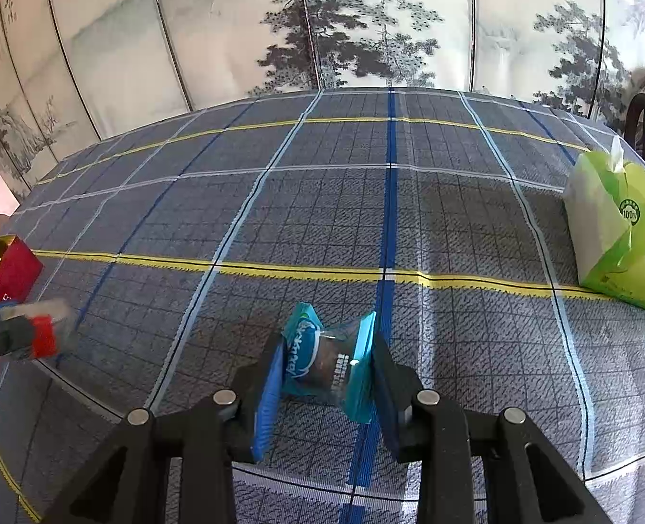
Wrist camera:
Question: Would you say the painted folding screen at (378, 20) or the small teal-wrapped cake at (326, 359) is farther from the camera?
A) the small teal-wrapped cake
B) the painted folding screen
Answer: B) the painted folding screen

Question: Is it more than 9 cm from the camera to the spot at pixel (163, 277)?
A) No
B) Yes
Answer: B) Yes

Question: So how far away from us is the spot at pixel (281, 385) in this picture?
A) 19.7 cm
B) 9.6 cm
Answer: B) 9.6 cm

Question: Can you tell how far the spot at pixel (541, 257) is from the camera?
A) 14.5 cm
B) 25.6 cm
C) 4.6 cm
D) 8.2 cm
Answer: A) 14.5 cm

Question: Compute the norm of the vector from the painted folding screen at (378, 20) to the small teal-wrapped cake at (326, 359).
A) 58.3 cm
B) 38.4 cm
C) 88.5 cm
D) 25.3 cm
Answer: C) 88.5 cm

